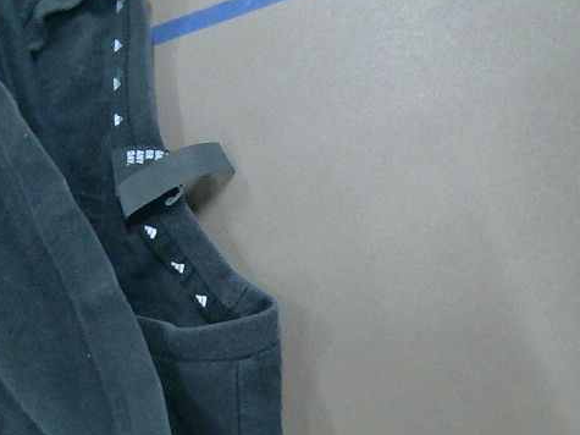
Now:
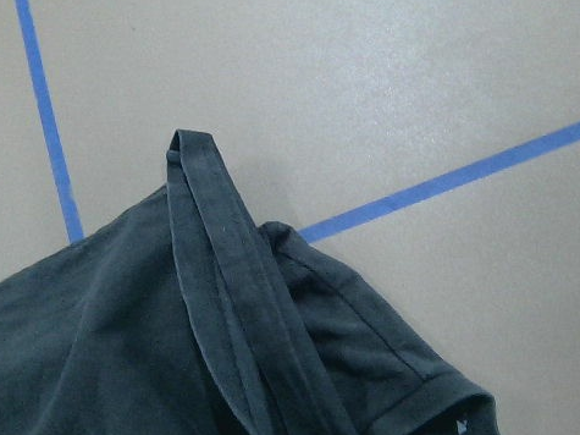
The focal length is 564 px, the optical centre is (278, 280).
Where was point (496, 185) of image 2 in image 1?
out of view
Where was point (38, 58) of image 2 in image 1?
out of view
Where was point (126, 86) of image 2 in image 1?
out of view
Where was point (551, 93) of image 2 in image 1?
out of view
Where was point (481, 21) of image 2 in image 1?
out of view
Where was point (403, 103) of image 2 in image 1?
out of view
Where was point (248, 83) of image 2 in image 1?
out of view
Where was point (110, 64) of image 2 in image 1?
out of view
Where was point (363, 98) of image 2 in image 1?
out of view
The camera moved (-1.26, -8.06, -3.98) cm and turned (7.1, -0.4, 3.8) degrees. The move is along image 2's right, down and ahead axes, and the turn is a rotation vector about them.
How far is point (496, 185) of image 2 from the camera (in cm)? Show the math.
In image 1: out of view, so can't triangulate
Depth ≈ 30.7 cm
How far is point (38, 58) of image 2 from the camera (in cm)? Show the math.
In image 1: out of view, so can't triangulate
Depth ≈ 39.2 cm
